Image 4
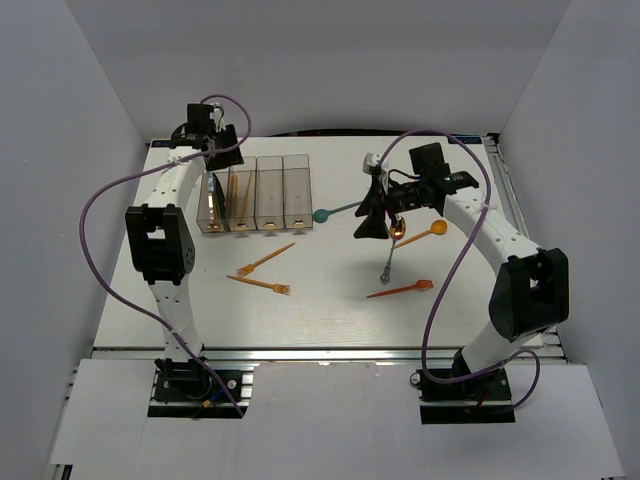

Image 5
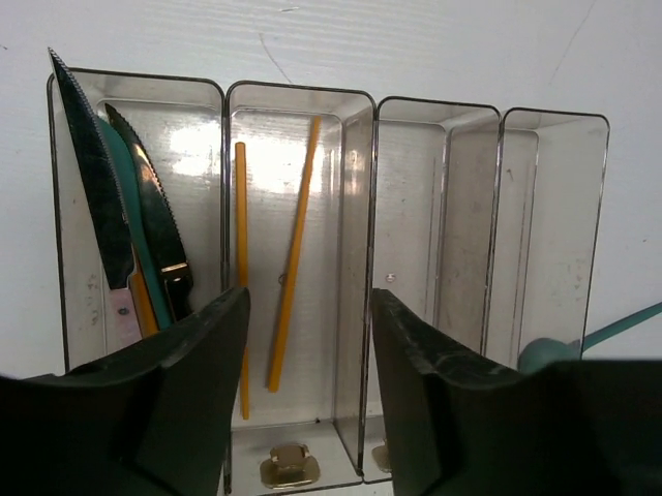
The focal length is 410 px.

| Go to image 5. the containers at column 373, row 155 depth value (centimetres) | 22 |
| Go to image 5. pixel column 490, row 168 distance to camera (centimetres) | 25 |
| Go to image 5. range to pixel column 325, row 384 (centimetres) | 30 |
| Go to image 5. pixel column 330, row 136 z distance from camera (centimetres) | 27 |
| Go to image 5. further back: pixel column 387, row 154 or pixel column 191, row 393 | pixel column 387, row 154 |
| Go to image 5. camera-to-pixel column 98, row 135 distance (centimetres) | 19 |
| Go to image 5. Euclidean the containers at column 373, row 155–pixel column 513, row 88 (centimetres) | 15 |
